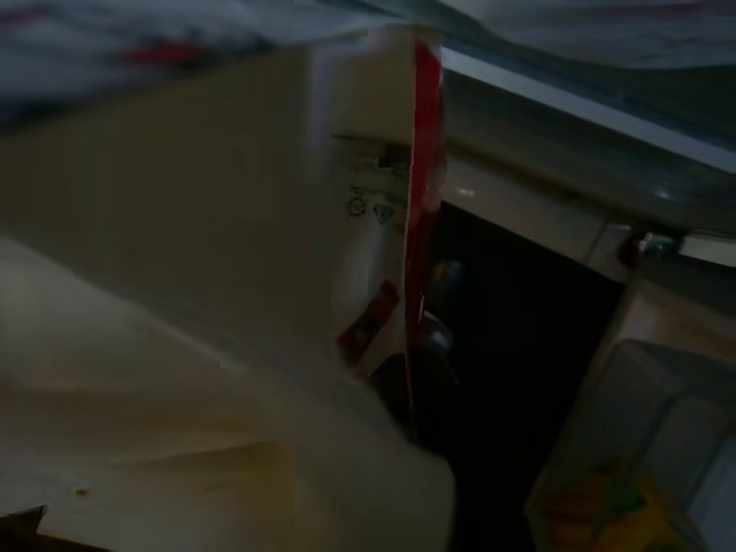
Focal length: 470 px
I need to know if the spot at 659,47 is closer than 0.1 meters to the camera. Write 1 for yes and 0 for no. 0
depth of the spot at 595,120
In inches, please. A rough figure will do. Roughly 11 inches.
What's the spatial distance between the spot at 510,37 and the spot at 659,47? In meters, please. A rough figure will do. About 0.08 meters apart.
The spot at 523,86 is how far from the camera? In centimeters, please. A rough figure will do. Maybe 28 centimeters.
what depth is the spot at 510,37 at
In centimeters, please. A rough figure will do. Looks like 27 centimeters.
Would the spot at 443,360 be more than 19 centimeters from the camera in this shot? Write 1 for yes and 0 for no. 0
